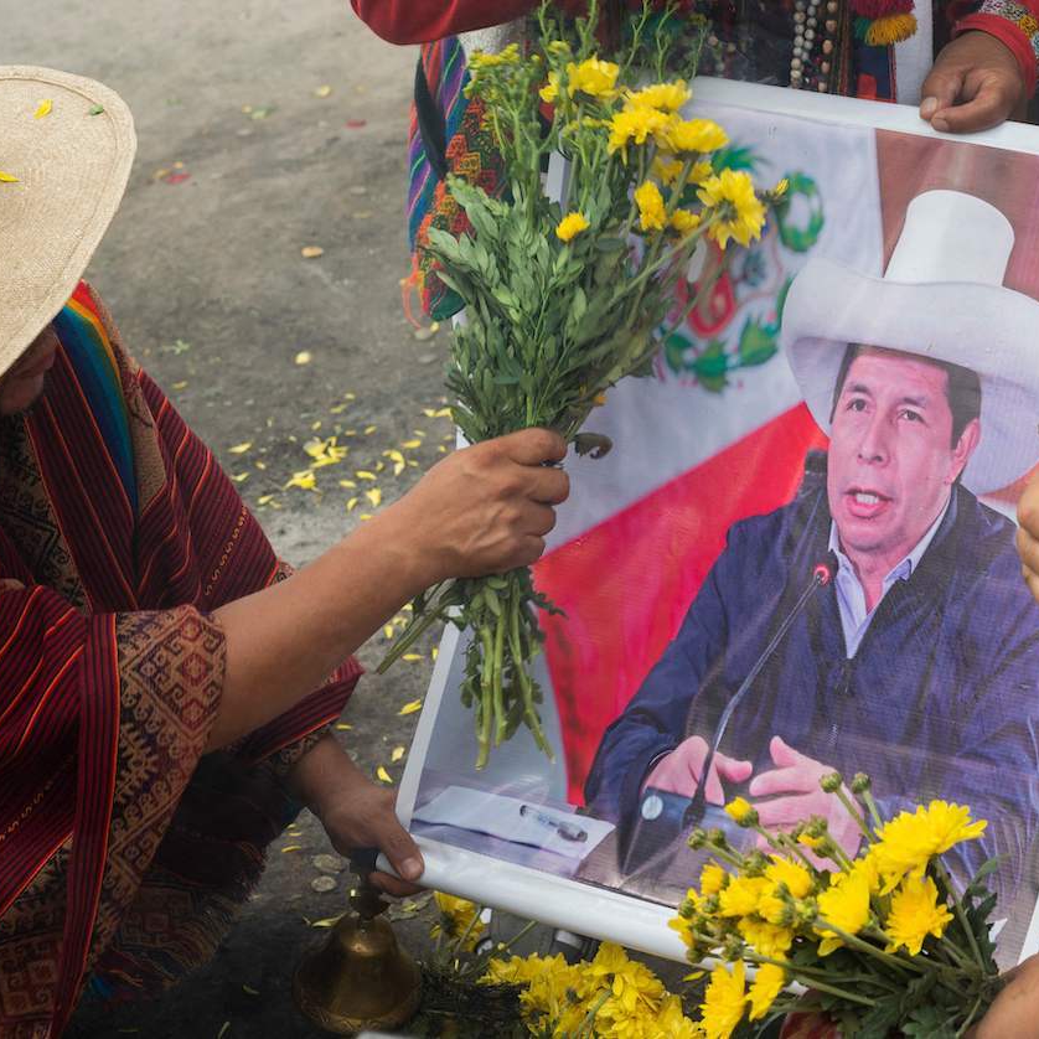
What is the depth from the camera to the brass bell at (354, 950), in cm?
230.9
